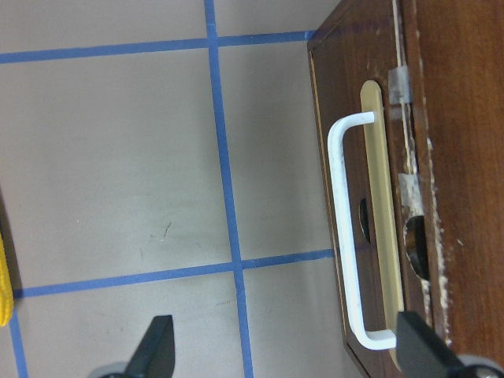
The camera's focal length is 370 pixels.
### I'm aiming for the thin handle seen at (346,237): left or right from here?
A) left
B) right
B) right

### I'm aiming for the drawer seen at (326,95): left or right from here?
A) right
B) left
A) right

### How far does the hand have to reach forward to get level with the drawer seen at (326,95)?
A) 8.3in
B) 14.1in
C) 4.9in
A) 8.3in

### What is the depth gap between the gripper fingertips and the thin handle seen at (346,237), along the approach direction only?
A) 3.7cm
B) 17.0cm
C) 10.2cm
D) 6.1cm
C) 10.2cm

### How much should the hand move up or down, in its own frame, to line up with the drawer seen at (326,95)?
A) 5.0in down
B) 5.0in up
B) 5.0in up

